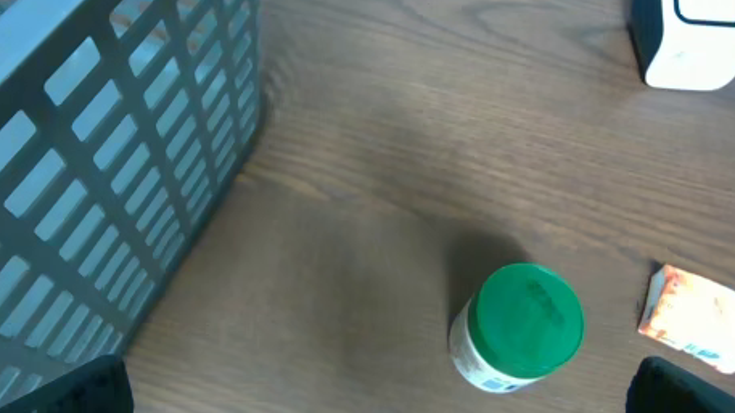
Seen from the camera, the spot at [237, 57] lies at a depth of 312 millimeters.
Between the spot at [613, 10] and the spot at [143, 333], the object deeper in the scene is the spot at [613, 10].
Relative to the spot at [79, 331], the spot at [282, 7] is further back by 263 millimeters.
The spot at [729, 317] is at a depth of 368 millimeters.
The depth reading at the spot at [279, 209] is 425 millimeters.
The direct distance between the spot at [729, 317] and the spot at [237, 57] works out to 382 millimeters.
